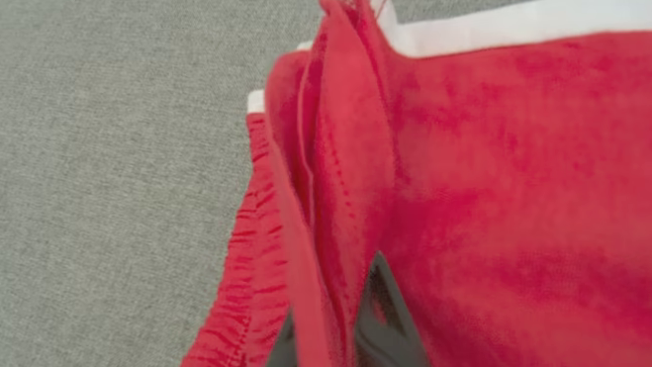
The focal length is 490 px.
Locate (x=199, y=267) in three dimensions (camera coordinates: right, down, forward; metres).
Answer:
(-0.045, 0.030, 0.174)

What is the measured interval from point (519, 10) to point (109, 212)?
170mm

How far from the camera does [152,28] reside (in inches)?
9.53

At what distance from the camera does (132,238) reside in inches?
7.48

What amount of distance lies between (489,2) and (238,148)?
10.7 centimetres

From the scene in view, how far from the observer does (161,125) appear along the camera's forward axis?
0.21 metres

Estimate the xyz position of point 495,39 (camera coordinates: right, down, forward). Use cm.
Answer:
(5.3, -4.5, 15.8)

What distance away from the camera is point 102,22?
0.852ft

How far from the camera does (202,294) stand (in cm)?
16.9

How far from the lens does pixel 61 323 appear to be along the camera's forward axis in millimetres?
185

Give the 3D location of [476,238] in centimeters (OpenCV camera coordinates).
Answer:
(3.7, 1.4, 12.0)

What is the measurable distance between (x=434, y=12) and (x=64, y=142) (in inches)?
6.77

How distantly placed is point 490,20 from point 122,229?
15.5cm

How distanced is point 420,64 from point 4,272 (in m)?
0.19

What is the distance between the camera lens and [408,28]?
177 mm

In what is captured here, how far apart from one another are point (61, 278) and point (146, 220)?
4.3 centimetres

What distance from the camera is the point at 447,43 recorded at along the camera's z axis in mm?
164

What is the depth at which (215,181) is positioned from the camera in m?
0.19
